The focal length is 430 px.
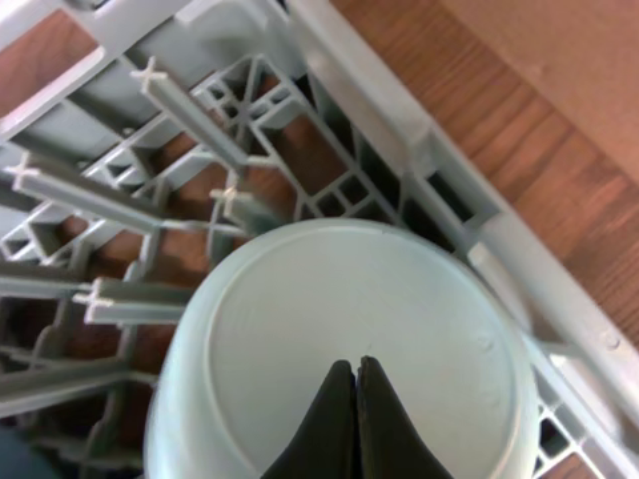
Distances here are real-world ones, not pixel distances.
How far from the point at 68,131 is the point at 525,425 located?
0.228 metres

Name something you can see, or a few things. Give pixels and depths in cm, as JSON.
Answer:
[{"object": "upturned bowl", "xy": [350, 313], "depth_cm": 12.5}]

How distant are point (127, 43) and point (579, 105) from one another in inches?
8.04

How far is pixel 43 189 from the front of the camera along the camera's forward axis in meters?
0.155

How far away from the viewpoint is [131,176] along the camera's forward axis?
0.229 meters

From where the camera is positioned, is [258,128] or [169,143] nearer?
[258,128]

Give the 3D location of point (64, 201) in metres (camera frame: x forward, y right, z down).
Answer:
(0.164, -0.093, -0.014)

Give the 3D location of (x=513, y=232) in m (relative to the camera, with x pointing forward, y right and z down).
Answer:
(0.107, 0.049, -0.002)

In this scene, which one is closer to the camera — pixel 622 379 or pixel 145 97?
pixel 622 379

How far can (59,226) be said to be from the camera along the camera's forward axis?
0.797 ft

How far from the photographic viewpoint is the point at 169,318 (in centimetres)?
17.3

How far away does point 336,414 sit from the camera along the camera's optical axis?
0.226ft

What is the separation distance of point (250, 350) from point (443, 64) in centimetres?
18.1

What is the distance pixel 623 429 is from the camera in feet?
0.400

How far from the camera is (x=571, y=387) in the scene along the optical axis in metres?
0.131

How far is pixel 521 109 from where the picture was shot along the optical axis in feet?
0.690

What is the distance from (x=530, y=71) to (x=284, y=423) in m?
0.196

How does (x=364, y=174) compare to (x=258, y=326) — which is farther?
(x=364, y=174)
